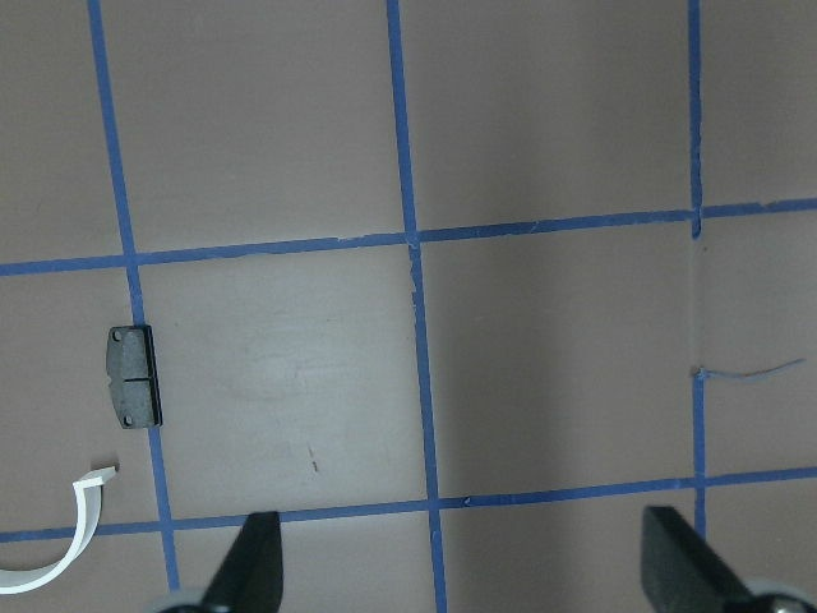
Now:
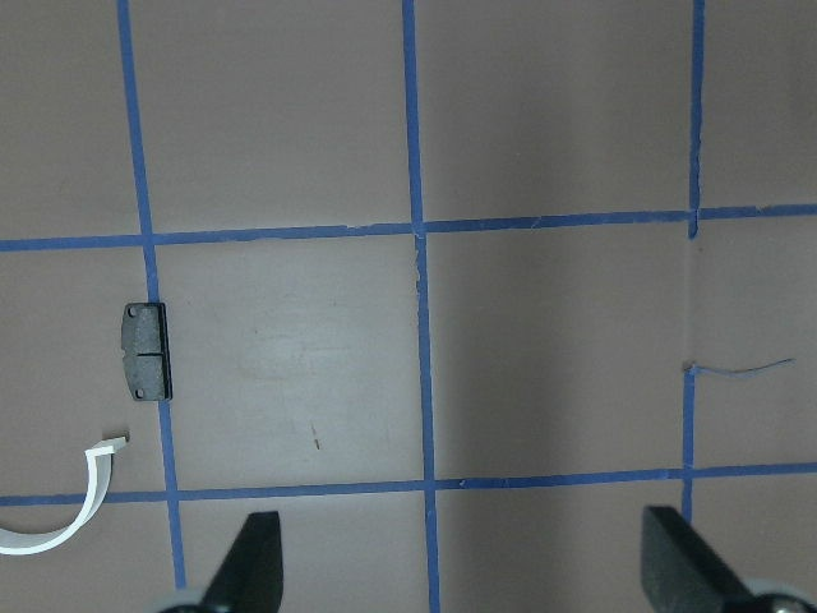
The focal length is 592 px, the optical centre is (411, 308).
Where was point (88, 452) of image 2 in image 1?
[76, 484]
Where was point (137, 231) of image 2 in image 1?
[119, 252]
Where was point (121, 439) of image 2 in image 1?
[111, 469]
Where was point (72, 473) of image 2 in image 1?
[60, 506]
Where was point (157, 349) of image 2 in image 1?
[144, 373]
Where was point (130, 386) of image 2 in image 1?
[118, 413]
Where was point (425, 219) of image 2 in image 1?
[419, 228]
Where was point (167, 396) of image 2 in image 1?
[157, 422]
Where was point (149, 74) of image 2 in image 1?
[127, 89]
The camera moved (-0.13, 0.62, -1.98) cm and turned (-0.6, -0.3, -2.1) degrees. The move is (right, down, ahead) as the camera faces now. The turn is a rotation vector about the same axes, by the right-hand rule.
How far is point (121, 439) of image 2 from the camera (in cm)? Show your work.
Same point in image 1: (111, 469)
Lens distortion: small
Corrected for the turn = (111, 469) rotated by (0.6, 0.3, 2.1) degrees = (110, 451)
Parallax in y = 451 - 439 = 12 px
Pixels from centre = 451 - 308 = 143 px
Depth = (focal length * move down - pixels from centre * move ahead) / parallax = (592 * 0.62 - 143 * (-1.98)) / 12 = (367.04 - (-283.14)) / 12 = 650.18 / 12 = 54.2 cm
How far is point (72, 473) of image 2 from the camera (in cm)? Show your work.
Same point in image 1: (60, 506)
Lens distortion: small
Corrected for the turn = (60, 506) rotated by (0.6, 0.3, 2.1) degrees = (58, 486)
Parallax in x = 58 - 72 = -14 px
Pixels from centre = 58 - 411 = -353 px
Depth = (focal length * move right - pixels from centre * move ahead) / parallax = (592 * (-0.13) - (-353) * (-1.98)) / (-14) = (-76.96 - 698.94) / (-14) = -775.9 / (-14) = 55.4 cm
